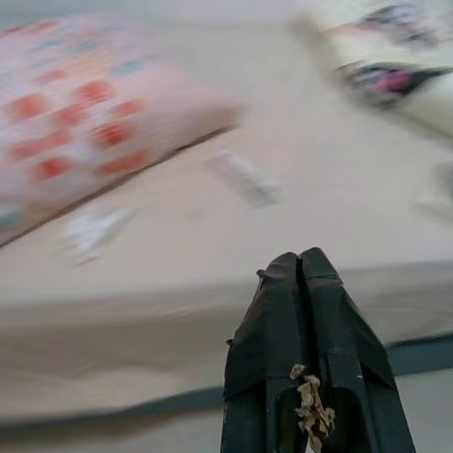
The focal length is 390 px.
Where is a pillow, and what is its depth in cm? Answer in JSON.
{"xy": [70, 104], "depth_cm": 48.5}
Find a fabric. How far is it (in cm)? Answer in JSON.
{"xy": [428, 60], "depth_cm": 76.0}
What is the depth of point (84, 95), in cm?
49.6
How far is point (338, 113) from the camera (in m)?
0.774
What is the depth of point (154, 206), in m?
0.548
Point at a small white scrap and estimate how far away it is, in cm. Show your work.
Position in the image: (92, 226)
Endpoints: (67, 259), (107, 210)
Span in pixels = sqrt((107 - 67)^2 + (259 - 210)^2) = 63 px
Physical span: about 8.4 cm
Depth = focal length * physical span / span in pixels = 390 * 8.4 / 63 = 52.0 cm
